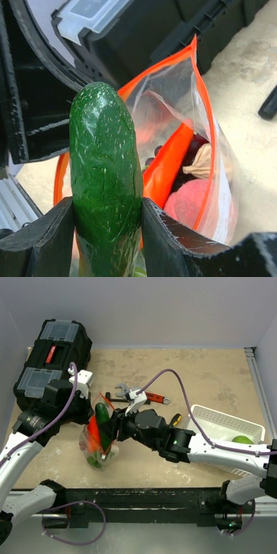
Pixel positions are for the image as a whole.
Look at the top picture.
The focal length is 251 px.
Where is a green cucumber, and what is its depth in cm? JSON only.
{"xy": [105, 150], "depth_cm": 11.5}
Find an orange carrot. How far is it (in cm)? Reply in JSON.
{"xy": [165, 168], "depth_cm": 28.8}
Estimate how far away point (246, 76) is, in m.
0.415
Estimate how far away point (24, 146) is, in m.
0.150
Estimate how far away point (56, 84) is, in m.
0.145
